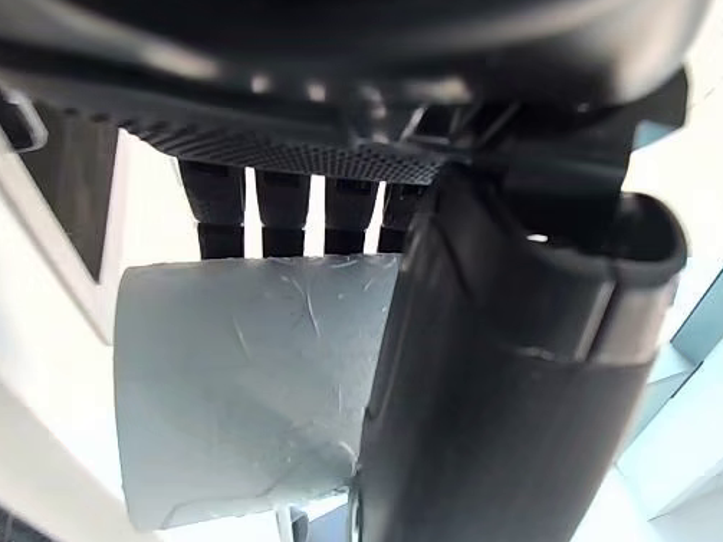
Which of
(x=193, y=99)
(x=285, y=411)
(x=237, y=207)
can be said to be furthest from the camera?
(x=237, y=207)

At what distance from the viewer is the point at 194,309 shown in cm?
11.9

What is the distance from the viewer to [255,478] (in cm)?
11.0

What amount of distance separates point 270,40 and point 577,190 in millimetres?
40

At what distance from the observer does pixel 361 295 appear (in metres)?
0.128

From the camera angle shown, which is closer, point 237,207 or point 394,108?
point 394,108

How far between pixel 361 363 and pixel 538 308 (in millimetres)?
76

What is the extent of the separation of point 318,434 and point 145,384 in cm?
4.5

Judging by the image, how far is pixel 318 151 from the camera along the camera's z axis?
72 mm

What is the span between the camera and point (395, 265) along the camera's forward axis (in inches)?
5.26

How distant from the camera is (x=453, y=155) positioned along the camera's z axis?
0.060 meters

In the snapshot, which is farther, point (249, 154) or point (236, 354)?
point (236, 354)

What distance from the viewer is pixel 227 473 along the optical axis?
0.109 metres

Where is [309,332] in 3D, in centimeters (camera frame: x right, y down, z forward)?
(-1.5, 1.7, 12.2)

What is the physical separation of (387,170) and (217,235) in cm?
7.3

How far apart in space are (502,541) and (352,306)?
0.239 feet

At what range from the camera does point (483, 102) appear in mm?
53

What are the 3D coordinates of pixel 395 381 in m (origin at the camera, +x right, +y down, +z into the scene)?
(0.005, 0.018, 0.068)

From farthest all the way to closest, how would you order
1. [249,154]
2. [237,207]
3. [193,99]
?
[237,207]
[249,154]
[193,99]

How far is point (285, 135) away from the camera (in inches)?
2.40

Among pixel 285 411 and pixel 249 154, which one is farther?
pixel 285 411

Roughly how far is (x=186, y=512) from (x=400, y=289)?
0.084 metres

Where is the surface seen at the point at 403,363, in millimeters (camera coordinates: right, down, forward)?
(6, 14, 66)
